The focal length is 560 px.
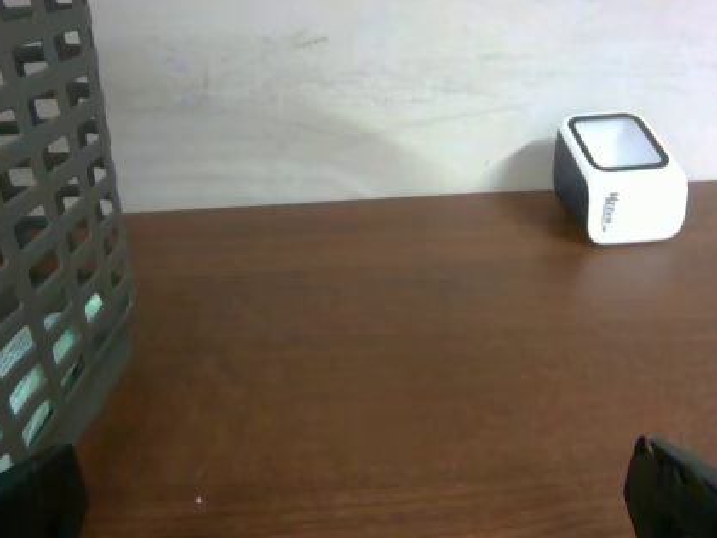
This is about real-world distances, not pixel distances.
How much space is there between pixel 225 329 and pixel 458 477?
0.704 ft

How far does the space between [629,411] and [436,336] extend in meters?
0.134

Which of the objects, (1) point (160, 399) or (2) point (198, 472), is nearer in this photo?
(2) point (198, 472)

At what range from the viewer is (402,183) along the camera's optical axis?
0.632m

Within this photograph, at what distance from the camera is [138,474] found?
1.013ft

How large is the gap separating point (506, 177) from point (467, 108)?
9.3cm

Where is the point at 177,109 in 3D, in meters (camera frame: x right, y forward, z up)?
(-0.193, 0.592, 0.170)

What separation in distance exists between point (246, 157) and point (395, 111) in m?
0.173

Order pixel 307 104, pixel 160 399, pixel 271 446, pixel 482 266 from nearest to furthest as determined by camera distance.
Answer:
1. pixel 271 446
2. pixel 160 399
3. pixel 482 266
4. pixel 307 104

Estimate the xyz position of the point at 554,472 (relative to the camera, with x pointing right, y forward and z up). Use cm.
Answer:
(10.5, 29.2, -10.9)

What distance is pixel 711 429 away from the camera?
310 millimetres

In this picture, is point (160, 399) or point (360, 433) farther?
point (160, 399)

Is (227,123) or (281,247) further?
(227,123)

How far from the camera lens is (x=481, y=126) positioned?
59.8 cm

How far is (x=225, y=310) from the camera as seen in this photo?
45.0cm

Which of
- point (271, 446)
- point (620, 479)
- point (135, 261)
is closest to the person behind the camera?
point (620, 479)

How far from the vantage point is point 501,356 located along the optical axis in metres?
0.378

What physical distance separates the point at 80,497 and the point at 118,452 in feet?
0.831

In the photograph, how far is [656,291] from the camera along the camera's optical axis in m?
0.433

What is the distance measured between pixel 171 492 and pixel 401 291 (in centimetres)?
23.4

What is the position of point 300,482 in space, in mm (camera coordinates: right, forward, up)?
(-31, 297, -116)

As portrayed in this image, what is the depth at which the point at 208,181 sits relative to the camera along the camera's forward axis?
63.3cm

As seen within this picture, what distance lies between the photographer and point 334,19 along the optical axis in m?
0.546
